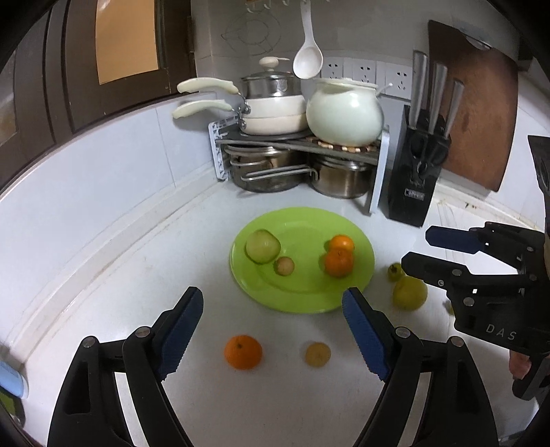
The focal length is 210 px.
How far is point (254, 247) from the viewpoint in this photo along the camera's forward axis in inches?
11.63

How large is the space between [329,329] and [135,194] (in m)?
0.428

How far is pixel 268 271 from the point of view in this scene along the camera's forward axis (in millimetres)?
305

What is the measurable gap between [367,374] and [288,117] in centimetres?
46.0

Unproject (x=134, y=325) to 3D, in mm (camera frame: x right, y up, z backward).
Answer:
(-200, -135, -238)

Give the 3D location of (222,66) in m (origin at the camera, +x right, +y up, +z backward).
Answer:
(-0.130, 0.432, -0.413)

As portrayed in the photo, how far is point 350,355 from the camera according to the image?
0.204 m

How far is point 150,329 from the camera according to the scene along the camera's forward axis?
0.233 feet

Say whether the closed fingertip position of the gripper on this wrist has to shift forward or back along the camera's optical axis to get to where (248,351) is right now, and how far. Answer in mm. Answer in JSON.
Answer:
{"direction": "forward", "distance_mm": 60}

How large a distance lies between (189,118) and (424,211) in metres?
0.552

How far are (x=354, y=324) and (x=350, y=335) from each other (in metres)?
0.163

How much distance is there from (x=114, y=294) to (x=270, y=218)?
32.0cm

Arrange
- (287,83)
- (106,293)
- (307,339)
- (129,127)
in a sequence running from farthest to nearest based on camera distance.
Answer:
1. (287,83)
2. (129,127)
3. (106,293)
4. (307,339)

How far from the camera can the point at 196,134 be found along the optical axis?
0.456m

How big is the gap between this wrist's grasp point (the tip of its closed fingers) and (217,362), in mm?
153

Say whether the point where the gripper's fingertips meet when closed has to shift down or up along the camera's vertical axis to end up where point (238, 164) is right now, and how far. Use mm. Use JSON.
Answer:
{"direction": "up", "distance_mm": 171}

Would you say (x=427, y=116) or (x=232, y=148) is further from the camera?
(x=232, y=148)

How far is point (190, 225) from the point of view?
1.359 feet

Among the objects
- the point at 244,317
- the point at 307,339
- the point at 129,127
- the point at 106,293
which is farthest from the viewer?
the point at 129,127

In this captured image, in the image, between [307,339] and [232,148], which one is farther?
[232,148]

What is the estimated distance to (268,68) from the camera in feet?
1.222

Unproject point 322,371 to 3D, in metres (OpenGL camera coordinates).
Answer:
(0.055, -0.153, -0.193)

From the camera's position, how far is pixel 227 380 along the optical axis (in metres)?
0.190

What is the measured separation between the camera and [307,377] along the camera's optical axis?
0.189 meters

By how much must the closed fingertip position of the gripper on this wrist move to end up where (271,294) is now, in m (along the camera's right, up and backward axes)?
(-0.001, -0.044, -0.134)

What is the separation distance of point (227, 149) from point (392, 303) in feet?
1.462

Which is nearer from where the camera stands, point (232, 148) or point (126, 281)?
point (126, 281)
